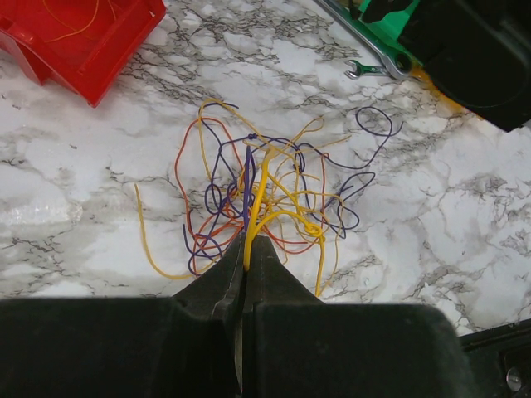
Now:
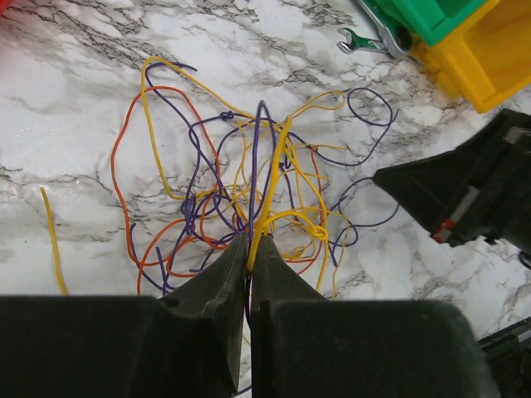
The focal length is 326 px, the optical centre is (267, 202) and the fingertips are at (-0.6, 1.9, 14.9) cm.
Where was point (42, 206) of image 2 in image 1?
[135, 196]
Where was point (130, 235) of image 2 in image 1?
[189, 218]
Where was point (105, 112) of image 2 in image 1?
[172, 134]
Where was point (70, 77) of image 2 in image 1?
[151, 113]
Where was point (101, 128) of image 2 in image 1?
[170, 145]
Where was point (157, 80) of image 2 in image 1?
[206, 111]
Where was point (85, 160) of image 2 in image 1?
[160, 167]
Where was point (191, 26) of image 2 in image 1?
[229, 71]
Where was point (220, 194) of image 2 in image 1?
[249, 192]
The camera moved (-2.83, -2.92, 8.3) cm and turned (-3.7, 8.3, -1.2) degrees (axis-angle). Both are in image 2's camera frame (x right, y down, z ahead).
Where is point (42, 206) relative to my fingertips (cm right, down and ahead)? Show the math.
In image 1: (135, 196)
Lens distortion: small
Corrected for the turn = (135, 196) rotated by (3.7, -8.3, 1.2) degrees = (76, 170)
Shift in y = 170 - 206 = -36 px
Pixels from centre = 170 - 202 = -32 px
Depth = (focal length * move down - pixels from centre * move ahead) / shift = (326 * (-2.92) - (-32) * 8.3) / (-36) = (-951.92 - (-265.6)) / (-36) = -686.32 / (-36) = 19.1 cm
Right of the camera ~ -13.4 cm
Down from the camera ~ 0.2 cm
Offset = (right, down, depth) - fingertips = (-13.4, 0.2, 19.1) - (-0.6, 1.9, 14.9) = (-12.8, -1.7, 4.2) cm
Is that point where the fingertips would close? no
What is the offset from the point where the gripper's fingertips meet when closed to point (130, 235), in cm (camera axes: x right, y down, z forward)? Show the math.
In image 1: (189, 218)
Lens distortion: small
Corrected for the turn = (189, 218) rotated by (3.7, -8.3, 1.2) degrees = (137, 195)
Shift in y = 195 - 235 = -40 px
Pixels from centre = 195 - 202 = -7 px
Depth = (focal length * move down - pixels from centre * move ahead) / shift = (326 * (-2.92) - (-7) * 8.3) / (-40) = (-951.92 - (-58.1)) / (-40) = -893.82 / (-40) = 22.3 cm
Right of the camera = (x - centre x) * depth / focal length = (130 - 267) * 22.3 / 326 = -9.4 cm
Down from the camera = (y - centre y) * depth / focal length = (235 - 202) * 22.3 / 326 = 2.3 cm
Offset = (right, down, depth) - fingertips = (-9.4, 2.3, 22.3) - (-0.6, 1.9, 14.9) = (-8.8, 0.4, 7.4) cm
Is that point where the fingertips would close? no
